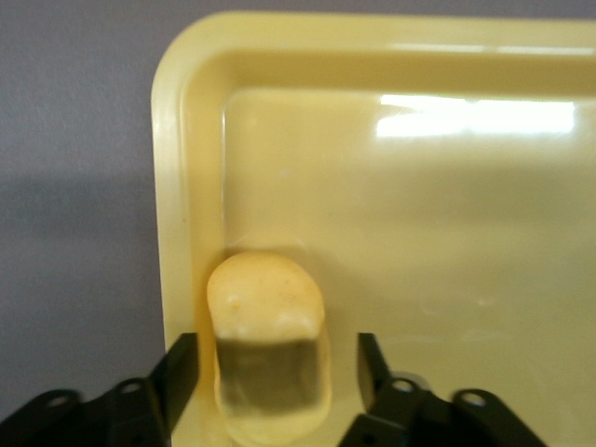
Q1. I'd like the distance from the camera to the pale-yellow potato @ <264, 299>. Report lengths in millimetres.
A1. 171 millimetres

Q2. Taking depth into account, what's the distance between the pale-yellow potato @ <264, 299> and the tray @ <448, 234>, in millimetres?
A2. 108 millimetres

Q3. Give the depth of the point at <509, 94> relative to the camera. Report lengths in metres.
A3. 0.18 metres

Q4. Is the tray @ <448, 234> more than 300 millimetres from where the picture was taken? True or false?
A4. false

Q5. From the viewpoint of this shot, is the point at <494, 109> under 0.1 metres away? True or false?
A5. false

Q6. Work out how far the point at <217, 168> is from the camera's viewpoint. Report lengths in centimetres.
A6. 19 centimetres

